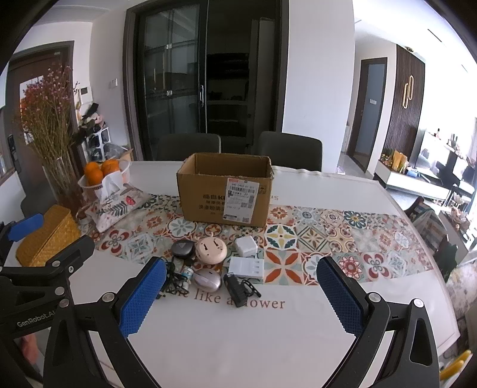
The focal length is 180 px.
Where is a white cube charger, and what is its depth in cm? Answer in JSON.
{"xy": [246, 244], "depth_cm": 42.6}
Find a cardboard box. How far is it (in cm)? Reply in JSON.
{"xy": [204, 175], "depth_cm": 42.5}
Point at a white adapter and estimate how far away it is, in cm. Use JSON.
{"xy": [242, 267], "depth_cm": 38.6}
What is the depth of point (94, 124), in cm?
139.1
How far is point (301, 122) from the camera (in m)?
1.45
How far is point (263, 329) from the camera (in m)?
0.29
